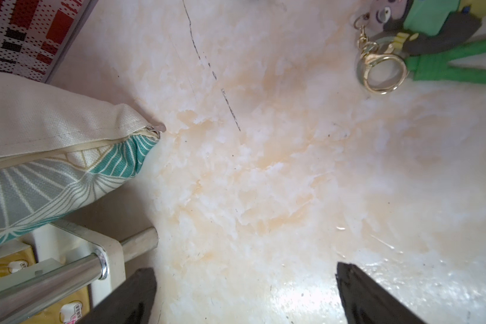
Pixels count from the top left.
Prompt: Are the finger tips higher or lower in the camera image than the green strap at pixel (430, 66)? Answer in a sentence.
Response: In the camera image, the finger tips appear lower than the green strap at pixel (430, 66).

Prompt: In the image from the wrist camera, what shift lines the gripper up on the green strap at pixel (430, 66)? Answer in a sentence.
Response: The end effector points straight at the green strap at pixel (430, 66) after shifting 10.7 cm right and 8.6 cm up.

